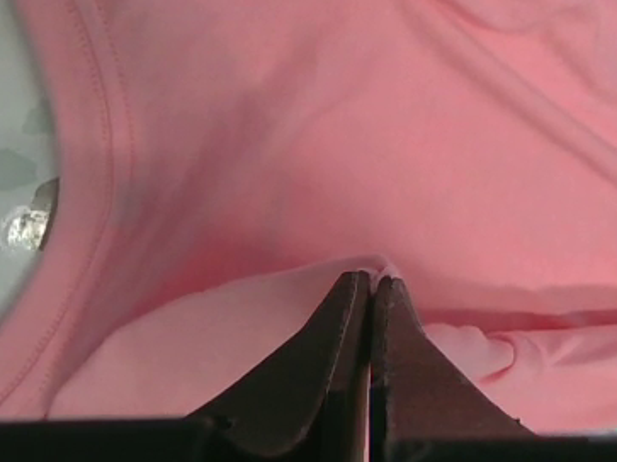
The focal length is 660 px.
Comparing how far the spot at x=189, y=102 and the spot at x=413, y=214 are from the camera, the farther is the spot at x=413, y=214.
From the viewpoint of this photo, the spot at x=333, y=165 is 26.0 centimeters away.
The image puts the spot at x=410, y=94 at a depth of 26.1 centimeters.
